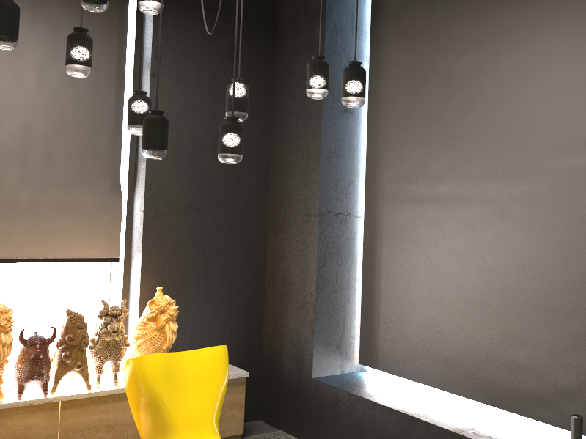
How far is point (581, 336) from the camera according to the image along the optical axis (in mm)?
3650

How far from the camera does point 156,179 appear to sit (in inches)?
191

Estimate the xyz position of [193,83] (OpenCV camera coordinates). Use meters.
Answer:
(-0.77, -1.06, 5.00)

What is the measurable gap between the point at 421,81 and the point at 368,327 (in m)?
1.90

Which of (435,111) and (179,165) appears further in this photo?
(179,165)

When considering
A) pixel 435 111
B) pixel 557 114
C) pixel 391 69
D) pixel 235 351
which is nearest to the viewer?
pixel 557 114

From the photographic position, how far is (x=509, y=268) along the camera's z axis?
13.2 feet

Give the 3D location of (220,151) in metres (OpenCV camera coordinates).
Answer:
(-0.36, -0.34, 3.17)

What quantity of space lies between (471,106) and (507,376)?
173 cm

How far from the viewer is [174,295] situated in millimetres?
4967

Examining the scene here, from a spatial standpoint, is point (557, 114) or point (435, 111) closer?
point (557, 114)

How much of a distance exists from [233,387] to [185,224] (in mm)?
1267

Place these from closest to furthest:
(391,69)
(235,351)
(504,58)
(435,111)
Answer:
(504,58)
(435,111)
(391,69)
(235,351)

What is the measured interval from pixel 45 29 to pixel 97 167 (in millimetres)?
1049

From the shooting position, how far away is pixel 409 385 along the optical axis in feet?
15.8

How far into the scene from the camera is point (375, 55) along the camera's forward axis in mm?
5048

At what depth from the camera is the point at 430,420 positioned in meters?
4.02

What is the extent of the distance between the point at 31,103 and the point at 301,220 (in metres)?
2.15

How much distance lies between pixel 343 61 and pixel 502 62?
4.32 ft

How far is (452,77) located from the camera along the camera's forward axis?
4.42 m

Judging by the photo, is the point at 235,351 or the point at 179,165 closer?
the point at 179,165

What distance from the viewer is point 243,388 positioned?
16.1 ft

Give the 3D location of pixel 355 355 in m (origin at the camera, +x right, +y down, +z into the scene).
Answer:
(0.49, 1.06, 5.15)
